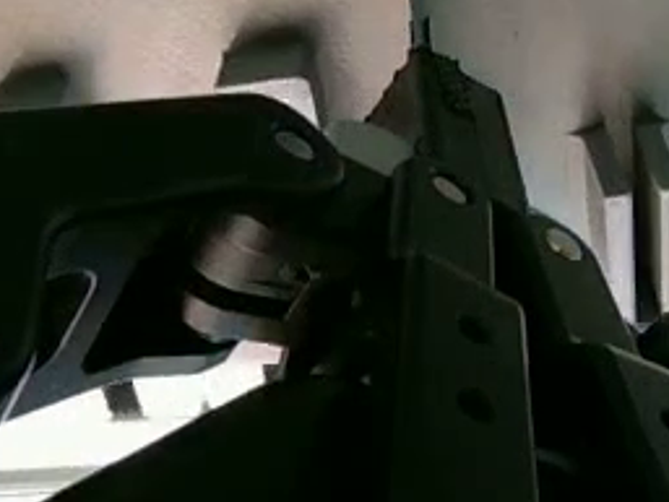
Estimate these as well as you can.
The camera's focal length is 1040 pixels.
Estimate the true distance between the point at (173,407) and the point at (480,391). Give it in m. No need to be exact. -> 0.18
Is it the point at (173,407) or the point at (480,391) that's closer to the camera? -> point at (480,391)
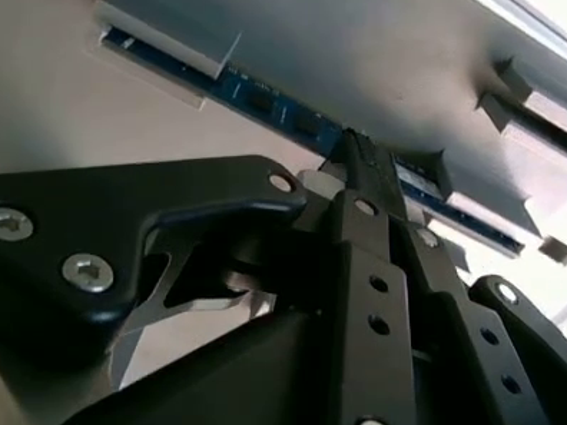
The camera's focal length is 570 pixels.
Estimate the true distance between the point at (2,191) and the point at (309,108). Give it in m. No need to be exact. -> 0.11
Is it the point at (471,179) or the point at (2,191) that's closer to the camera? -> point at (2,191)
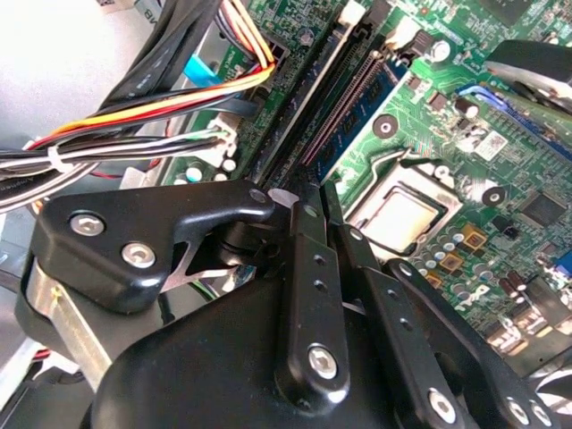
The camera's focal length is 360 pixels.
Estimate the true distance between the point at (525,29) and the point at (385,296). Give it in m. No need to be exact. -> 0.14
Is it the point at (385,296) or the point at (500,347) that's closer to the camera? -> point at (385,296)
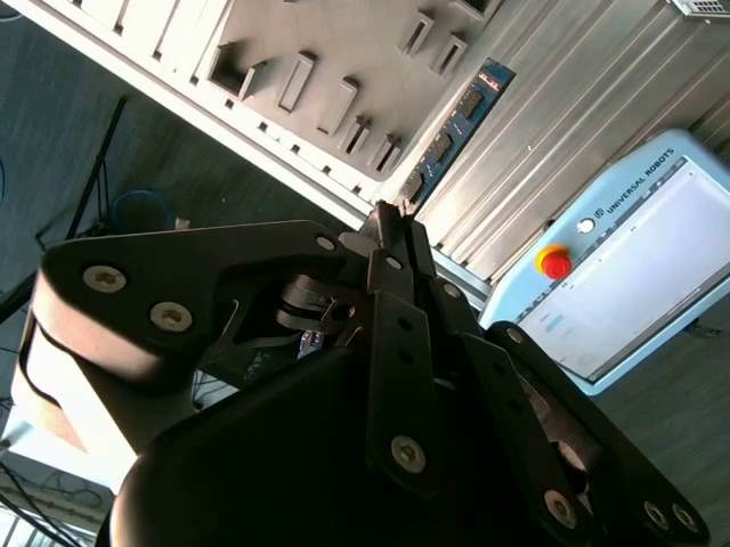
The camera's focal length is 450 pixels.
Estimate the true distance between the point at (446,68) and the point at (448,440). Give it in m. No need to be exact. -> 0.40
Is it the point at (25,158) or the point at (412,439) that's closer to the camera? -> point at (412,439)
